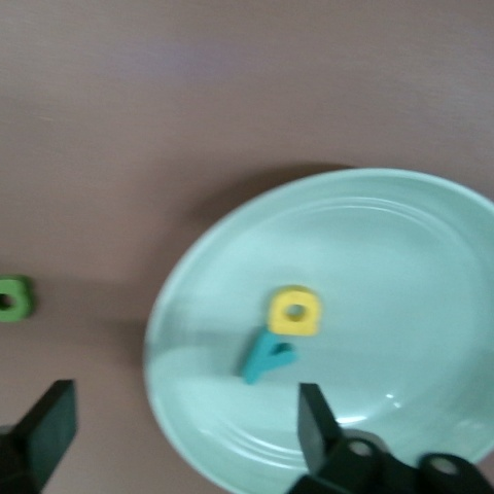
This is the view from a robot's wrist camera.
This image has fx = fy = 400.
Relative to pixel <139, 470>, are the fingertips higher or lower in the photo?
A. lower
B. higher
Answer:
B. higher
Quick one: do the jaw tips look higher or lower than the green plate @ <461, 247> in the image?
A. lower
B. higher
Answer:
A. lower
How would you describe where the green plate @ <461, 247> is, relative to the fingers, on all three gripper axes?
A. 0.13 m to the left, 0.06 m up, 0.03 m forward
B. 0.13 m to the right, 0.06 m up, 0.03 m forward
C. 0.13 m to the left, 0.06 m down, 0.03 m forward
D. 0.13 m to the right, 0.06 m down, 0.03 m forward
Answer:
B. 0.13 m to the right, 0.06 m up, 0.03 m forward
